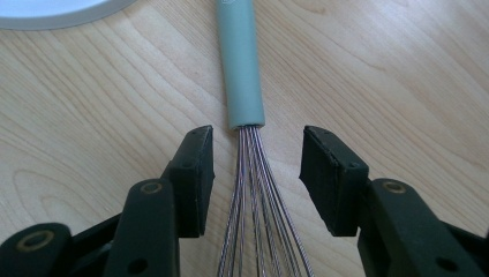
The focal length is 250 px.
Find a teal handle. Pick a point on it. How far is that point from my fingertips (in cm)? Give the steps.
Where the fingertips would meet: at (263, 152), depth ≈ 11.2 cm
Teal handle: at (240, 64), depth ≈ 15.4 cm
Ahead = object depth − fingertip depth = 15.4 − 11.2 = 4.2 cm
Right of the fingertips ≈ -1.1 cm
Down from the fingertips ≈ -5.2 cm
Total distance = √(ahead² + right² + down²) = √(4.2² + (-1.1)² + (-5.2)²) = 6.8 cm
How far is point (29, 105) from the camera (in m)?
0.150
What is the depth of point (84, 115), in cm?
15.5
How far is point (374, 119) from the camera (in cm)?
19.0
